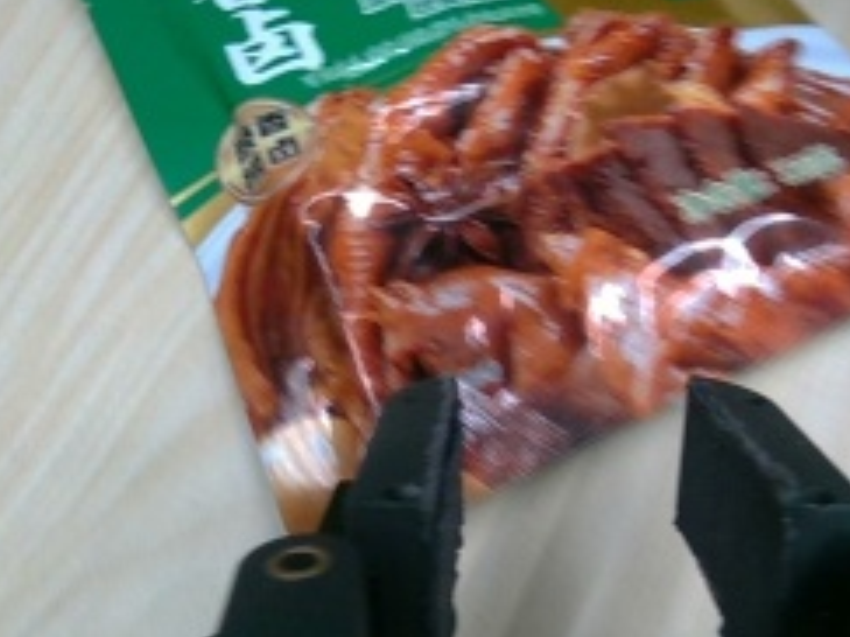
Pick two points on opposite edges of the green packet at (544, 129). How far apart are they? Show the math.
Physical size ≈ 15.8 cm
Edges: (200, 263), (817, 24)
Size in pixels = √((817 − 200)² + (263 − 24)²) = 662 px
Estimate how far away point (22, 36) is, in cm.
19.5
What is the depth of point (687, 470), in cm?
10.3
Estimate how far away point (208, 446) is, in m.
0.15
